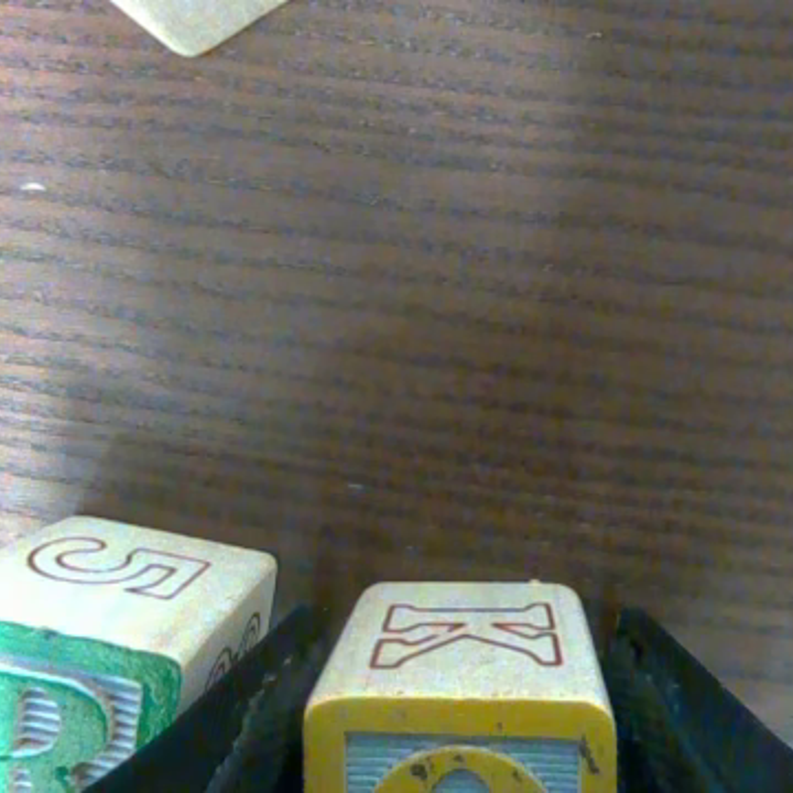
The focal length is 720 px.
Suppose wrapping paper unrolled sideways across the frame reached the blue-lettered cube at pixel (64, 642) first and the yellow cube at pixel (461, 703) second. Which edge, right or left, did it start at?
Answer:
Left
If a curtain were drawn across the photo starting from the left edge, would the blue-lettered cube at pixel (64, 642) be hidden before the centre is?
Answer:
Yes
